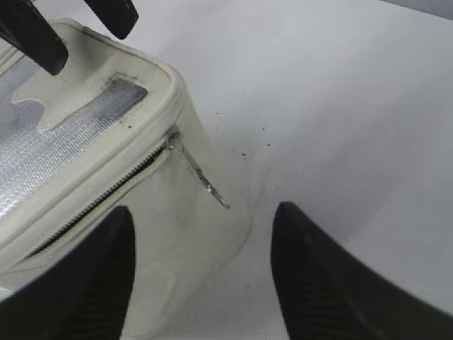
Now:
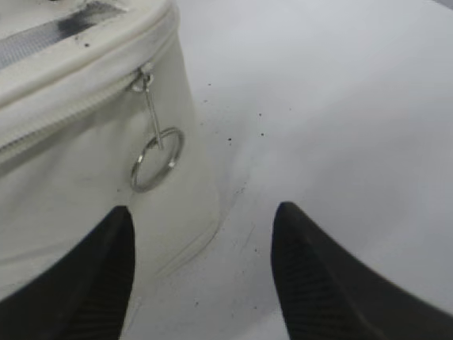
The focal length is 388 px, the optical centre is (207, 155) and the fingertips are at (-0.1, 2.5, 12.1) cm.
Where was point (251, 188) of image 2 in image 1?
[269, 189]
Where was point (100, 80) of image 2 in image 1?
[143, 146]
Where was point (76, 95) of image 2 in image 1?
[131, 160]
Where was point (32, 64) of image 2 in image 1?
[97, 147]
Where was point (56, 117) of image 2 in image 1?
[120, 177]
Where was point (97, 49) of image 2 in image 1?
[138, 129]
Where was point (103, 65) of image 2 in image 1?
[143, 136]
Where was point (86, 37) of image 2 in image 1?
[128, 120]
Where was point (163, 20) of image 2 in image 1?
[175, 96]
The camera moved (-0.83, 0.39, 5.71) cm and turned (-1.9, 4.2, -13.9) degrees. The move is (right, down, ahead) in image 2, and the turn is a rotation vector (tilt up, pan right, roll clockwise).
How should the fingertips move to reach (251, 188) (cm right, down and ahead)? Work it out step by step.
In image 1: (269, 189)
Lens distortion: small
With the camera's turn undone = (269, 189) rotated by (1.9, -4.2, 13.9) degrees = (232, 186)
Shift in x = 232 − 251 = -19 px
Pixels from centre = 232 − 207 = 25 px
Depth = (focal length × move right − pixels from centre × move ahead) / shift = (388 × (-0.83) − 25 × 5.71) / (-19) = (-322.04 − 142.75) / (-19) = -464.79 / (-19) = 24.5 cm
Right of the camera = (x − centre x) × depth / focal length = (251 − 207) × 24.5 / 388 = 2.8 cm
Down from the camera = (y − centre y) × depth / focal length = (188 − 155) × 24.5 / 388 = 2.1 cm
Offset = (right, down, depth) − fingertips = (2.8, 2.1, 24.5) − (-0.1, 2.5, 12.1) = (2.9, -0.4, 12.4) cm
Would closing now pinch that exact spot? no
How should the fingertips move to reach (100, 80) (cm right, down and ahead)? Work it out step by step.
In image 1: (143, 146)
Lens distortion: small
With the camera's turn undone = (143, 146) rotated by (1.9, -4.2, 13.9) degrees = (119, 114)
Shift in y = 114 − 80 = 34 px
Pixels from centre = 114 − 155 = -41 px
Depth = (focal length × move down − pixels from centre × move ahead) / shift = (388 × 0.39 − (-41) × 5.71) / 34 = (151.32 − (-234.11)) / 34 = 385.43 / 34 = 11.3 cm
Right of the camera = (x − centre x) × depth / focal length = (100 − 207) × 11.3 / 388 = -3.1 cm
Down from the camera = (y − centre y) × depth / focal length = (80 − 155) × 11.3 / 388 = -2.2 cm
Offset = (right, down, depth) − fingertips = (-3.1, -2.2, 11.3) − (-0.1, 2.5, 12.1) = (-3.0, -4.7, -0.8) cm
Would closing now pinch that exact spot? no
